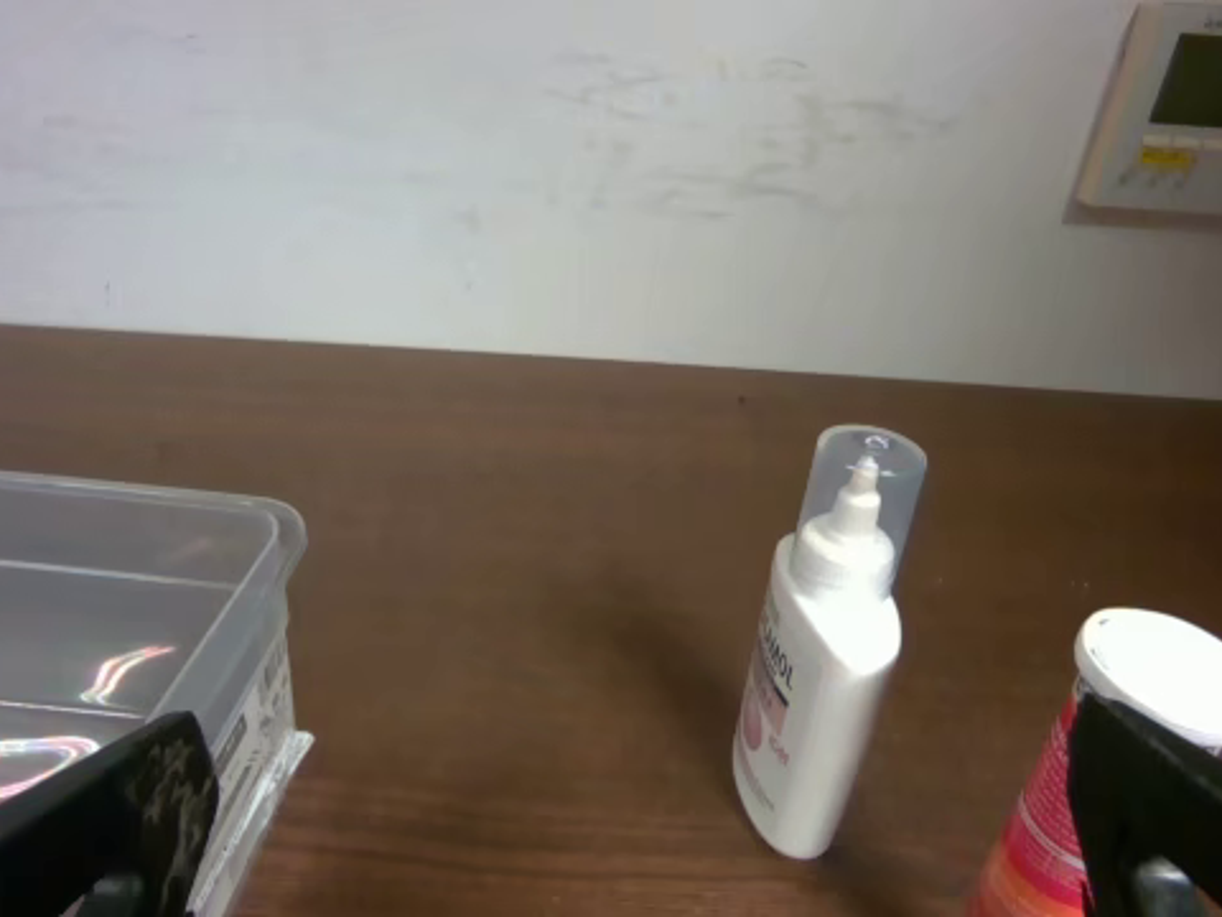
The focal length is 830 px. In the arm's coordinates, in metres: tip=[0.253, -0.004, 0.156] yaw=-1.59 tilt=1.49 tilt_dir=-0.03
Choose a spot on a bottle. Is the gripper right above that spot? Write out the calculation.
Bottle: at (831, 625)
Spot straight below the gripper: below the picture
Gap right in the picture ≈ 0.067 m
Gap up in the picture ≈ 0.110 m
Picture right, in the arm's axes = (cos(yaw), sin(yaw)) = (cos(-1.59), sin(-1.59)) = (-0.019, -1.000)
Picture up, in the arm's axes = (-sin(yaw), cos(yaw)) = (1.000, -0.019)
Move = gap right × picture right + gap up × picture up = 0.067 × (-0.019, -1.000) + 0.110 × (1.000, -0.019) = (0.109, -0.069) m
Target = tip + move = (0.253, -0.004) + (0.109, -0.069) = (0.362, -0.073) m
Distance to move = √(0.109² + (-0.069)²) = 0.129 m
Lined up (within 0.02 m)? 0.129 ≥ 0.02, so no
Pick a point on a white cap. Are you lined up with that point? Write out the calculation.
White cap: at (1159, 666)
Spot straight below the gripper: below the picture
Gap right in the picture ≈ 0.113 m
Gap up in the picture ≈ 0.057 m
Picture right, in the arm's axes = (cos(yaw), sin(yaw)) = (cos(-1.59), sin(-1.59)) = (-0.019, -1.000)
Picture up, in the arm's axes = (-sin(yaw), cos(yaw)) = (1.000, -0.019)
Move = gap right × picture right + gap up × picture up = 0.113 × (-0.019, -1.000) + 0.057 × (1.000, -0.019) = (0.055, -0.114) m
Target = tip + move = (0.253, -0.004) + (0.055, -0.114) = (0.308, -0.118) m
Distance to move = √(0.055² + (-0.114)²) = 0.127 m
Lined up (within 0.02 m)? 0.127 ≥ 0.02, so no
